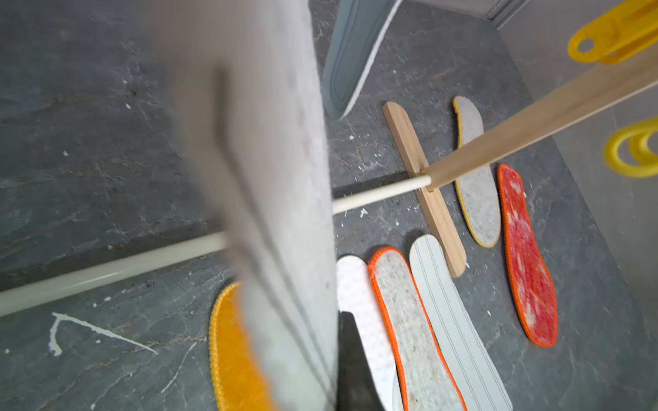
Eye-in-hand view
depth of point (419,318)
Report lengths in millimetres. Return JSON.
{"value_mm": 275}
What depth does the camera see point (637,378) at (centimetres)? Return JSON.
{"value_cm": 39.4}
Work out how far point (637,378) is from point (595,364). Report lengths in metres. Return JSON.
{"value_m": 0.099}
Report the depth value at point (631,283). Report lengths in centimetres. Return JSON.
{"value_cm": 50.8}
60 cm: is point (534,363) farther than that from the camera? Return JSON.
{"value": false}
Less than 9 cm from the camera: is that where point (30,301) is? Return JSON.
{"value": false}
